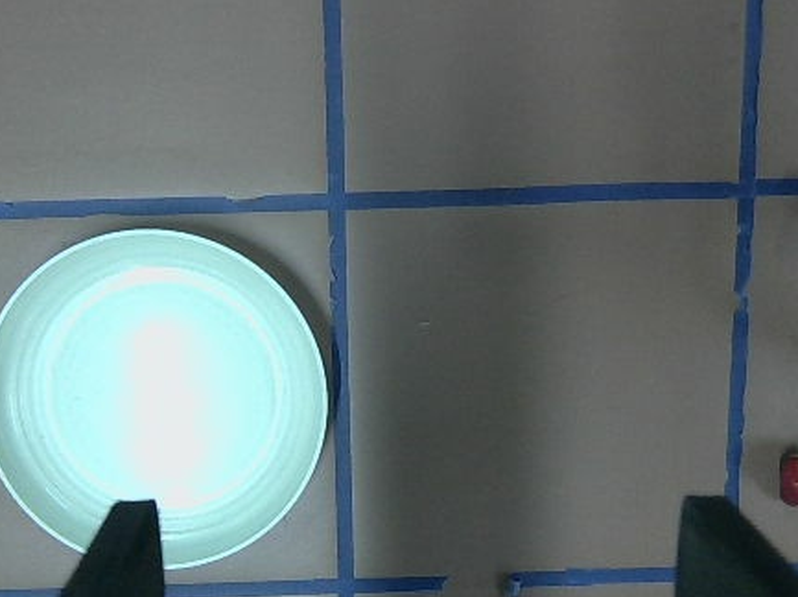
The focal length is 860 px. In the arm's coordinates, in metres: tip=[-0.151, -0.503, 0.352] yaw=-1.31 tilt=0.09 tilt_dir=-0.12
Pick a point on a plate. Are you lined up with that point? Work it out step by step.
Plate: pixel (153, 371)
Where the gripper would land: (369, 312)
Error right in the picture ≈ -0.126 m
Error up in the picture ≈ -0.031 m
Picture right, in the arm's axes = (cos(yaw), sin(yaw)) = (cos(-1.31), sin(-1.31)) = (0.258, -0.966)
Picture up, in the arm's axes = (-sin(yaw), cos(yaw)) = (0.966, 0.258)
Move = error right × picture right + error up × picture up = -0.126 × (0.258, -0.966) + (-0.031) × (0.966, 0.258) = (-0.062, 0.114) m
New position = tip + move = (-0.151, -0.503) + (-0.062, 0.114) = (-0.213, -0.389) m
Length of the move = √((-0.062)² + 0.114²) = 0.130 m
Lined up (within 0.02 m)? 0.130 ≥ 0.02, so no
